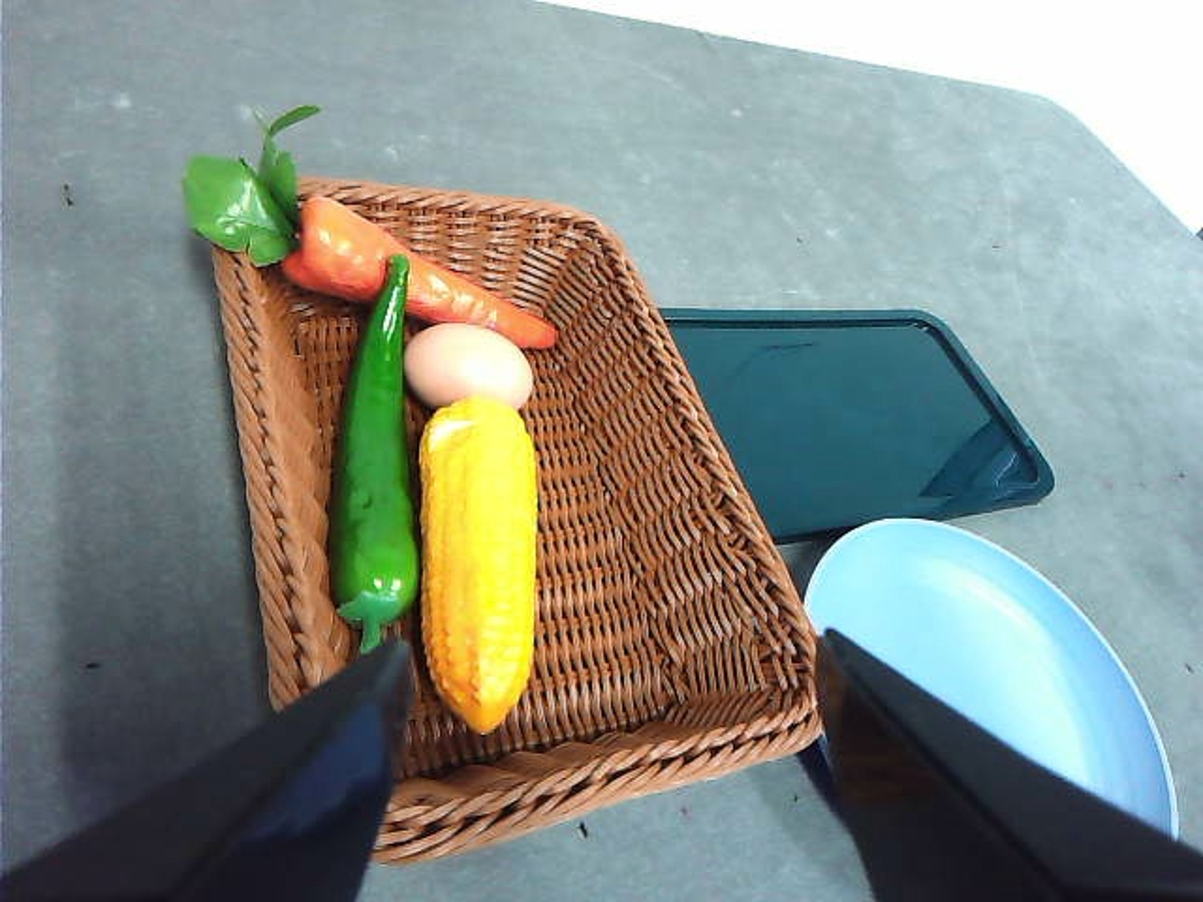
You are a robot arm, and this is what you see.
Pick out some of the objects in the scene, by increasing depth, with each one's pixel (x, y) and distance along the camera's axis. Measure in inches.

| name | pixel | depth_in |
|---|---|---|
| green chili pepper | [374, 547] | 12.5 |
| yellow corn | [476, 453] | 13.5 |
| orange carrot | [343, 254] | 14.6 |
| brown wicker basket | [675, 639] | 14.7 |
| brown egg | [444, 365] | 15.1 |
| light blue plate | [967, 621] | 18.3 |
| dark green tray | [831, 421] | 20.8 |

